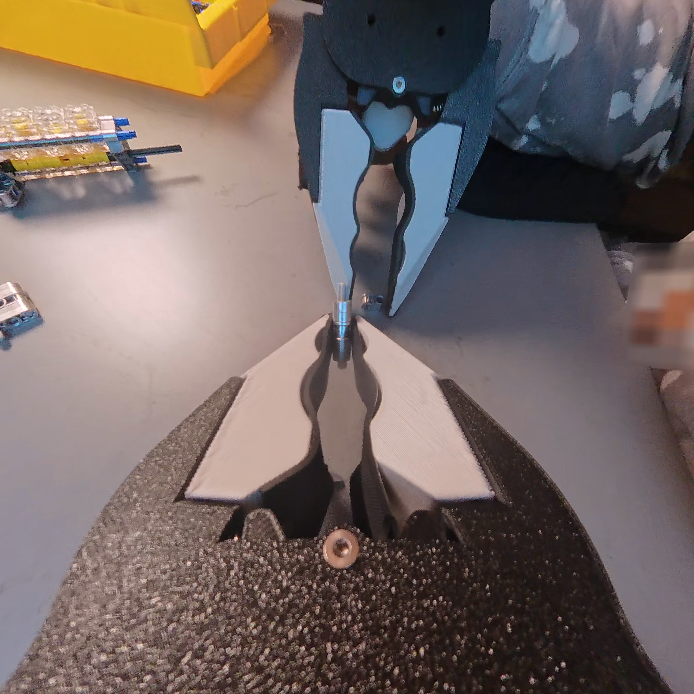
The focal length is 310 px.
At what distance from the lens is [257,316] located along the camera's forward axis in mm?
193

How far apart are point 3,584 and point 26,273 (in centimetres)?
16.4

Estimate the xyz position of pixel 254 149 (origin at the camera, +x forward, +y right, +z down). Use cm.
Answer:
(27.2, -8.0, -17.0)

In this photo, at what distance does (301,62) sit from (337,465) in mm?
189

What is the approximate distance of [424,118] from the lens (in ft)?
0.529

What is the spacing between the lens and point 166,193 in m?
0.233

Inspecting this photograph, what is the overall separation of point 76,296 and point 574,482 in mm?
304

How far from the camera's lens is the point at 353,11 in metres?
0.133

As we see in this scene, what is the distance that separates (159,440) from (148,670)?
0.132 m

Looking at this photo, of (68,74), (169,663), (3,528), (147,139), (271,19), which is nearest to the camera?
(169,663)

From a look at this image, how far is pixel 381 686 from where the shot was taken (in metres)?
0.038

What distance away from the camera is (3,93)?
0.871ft

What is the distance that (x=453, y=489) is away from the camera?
65 millimetres

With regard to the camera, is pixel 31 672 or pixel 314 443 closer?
pixel 31 672

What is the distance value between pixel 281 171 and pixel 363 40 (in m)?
0.142

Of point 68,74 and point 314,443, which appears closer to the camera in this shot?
point 314,443

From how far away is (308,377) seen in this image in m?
0.096

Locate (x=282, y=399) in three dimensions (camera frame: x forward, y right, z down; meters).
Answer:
(0.088, -0.019, 0.015)

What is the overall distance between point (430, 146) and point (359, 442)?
15.5 centimetres

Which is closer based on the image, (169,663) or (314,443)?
(169,663)

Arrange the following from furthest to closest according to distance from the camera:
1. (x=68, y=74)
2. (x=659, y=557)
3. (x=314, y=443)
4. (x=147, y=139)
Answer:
(x=68, y=74), (x=147, y=139), (x=659, y=557), (x=314, y=443)

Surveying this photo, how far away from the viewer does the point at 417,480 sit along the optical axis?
0.218ft

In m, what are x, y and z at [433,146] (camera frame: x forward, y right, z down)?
(0.157, 0.043, -0.100)
